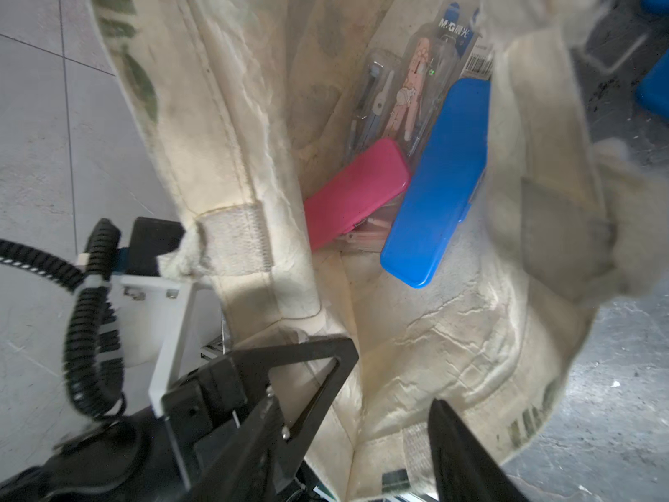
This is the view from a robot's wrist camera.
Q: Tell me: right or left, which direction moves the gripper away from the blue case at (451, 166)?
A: left
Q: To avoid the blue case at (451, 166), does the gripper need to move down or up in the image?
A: down
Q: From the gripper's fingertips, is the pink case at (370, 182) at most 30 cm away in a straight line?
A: yes
